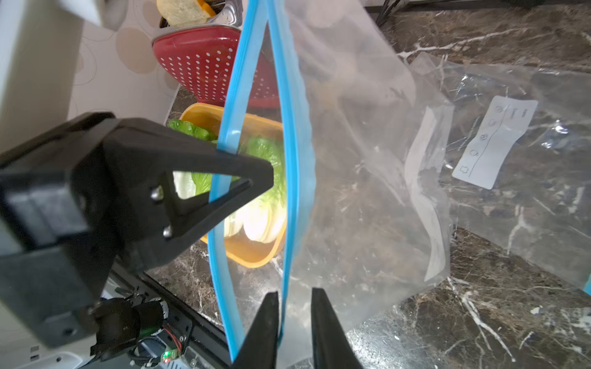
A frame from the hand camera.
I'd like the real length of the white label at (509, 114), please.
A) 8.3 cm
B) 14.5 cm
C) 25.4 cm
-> B
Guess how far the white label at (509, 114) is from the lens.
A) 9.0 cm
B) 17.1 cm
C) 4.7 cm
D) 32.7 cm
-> D
